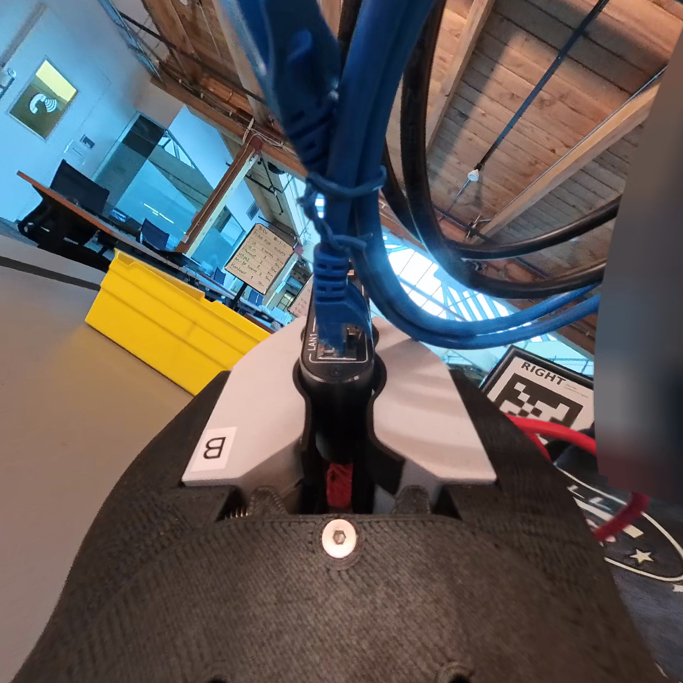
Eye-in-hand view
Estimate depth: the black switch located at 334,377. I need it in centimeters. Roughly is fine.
8 centimeters
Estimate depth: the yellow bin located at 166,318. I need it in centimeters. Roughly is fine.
35 centimeters
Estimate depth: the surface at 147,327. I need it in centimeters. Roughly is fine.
36 centimeters
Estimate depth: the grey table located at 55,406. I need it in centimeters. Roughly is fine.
20 centimeters
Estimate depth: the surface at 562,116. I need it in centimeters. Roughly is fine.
233 centimeters
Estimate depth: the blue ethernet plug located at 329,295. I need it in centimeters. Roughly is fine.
8 centimeters
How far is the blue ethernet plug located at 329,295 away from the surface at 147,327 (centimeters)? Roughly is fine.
37 centimeters
